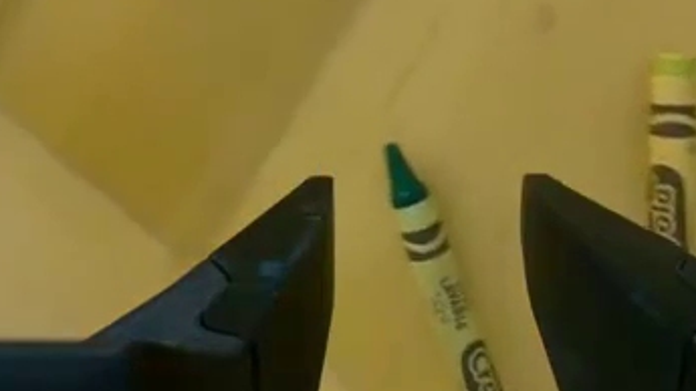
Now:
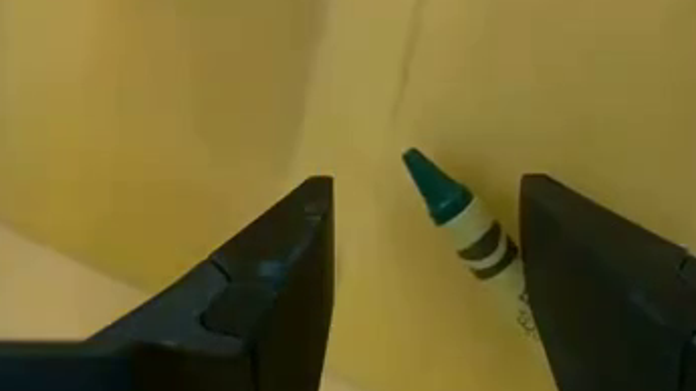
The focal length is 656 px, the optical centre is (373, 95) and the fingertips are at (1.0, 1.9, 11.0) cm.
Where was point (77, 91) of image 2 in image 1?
[116, 12]
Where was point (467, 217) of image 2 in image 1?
[420, 209]
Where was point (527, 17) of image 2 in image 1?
[507, 70]
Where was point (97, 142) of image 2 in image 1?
[117, 60]
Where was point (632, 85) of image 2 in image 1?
[568, 142]
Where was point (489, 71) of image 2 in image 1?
[467, 100]
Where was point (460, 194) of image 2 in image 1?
[419, 189]
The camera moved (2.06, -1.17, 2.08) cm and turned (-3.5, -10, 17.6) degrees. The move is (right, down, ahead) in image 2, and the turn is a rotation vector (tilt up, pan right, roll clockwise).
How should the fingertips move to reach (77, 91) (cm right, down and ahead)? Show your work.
Same point in image 1: (116, 12)
Lens distortion: small
Without the rotation = (116, 12) rotated by (3.5, 10, -17.6) degrees = (220, 38)
Disparity in x = 220 - 77 = 143 px
Pixels from centre = 220 - 373 = -153 px
Depth = (focal length × move right - pixels from centre × move ahead) / disparity = (656 × 2.06 - (-153) × 2.08) / 143 = (1351.36 - (-318.24)) / 143 = 1669.6 / 143 = 11.7 cm
Right of the camera = (x - centre x) × depth / focal length = (77 - 373) × 11.7 / 656 = -5.3 cm
Down from the camera = (y - centre y) × depth / focal length = (91 - 95) × 11.7 / 656 = -0.1 cm
From the fingertips = (right, down, depth) - fingertips = (-5.3, -0.1, 11.7) - (1.0, 1.9, 11.0) = (-6.3, -2.0, 0.7) cm
Would the fingertips close on that exact spot? no
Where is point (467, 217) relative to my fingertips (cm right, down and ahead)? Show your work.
Same point in image 1: (420, 209)
Lens distortion: small
Without the rotation = (420, 209) rotated by (3.5, 10, -17.6) degrees = (562, 134)
Disparity in x = 562 - 467 = 95 px
Pixels from centre = 562 - 373 = 189 px
Depth = (focal length × move right - pixels from centre × move ahead) / disparity = (656 × 2.06 - 189 × 2.08) / 95 = (1351.36 - 393.12) / 95 = 958.24 / 95 = 10.1 cm
Right of the camera = (x - centre x) × depth / focal length = (467 - 373) × 10.1 / 656 = 1.4 cm
Down from the camera = (y - centre y) × depth / focal length = (217 - 95) × 10.1 / 656 = 1.9 cm
From the fingertips = (right, down, depth) - fingertips = (1.4, 1.9, 10.1) - (1.0, 1.9, 11.0) = (0.4, 0.0, -0.9) cm
Would the fingertips close on that exact spot? yes
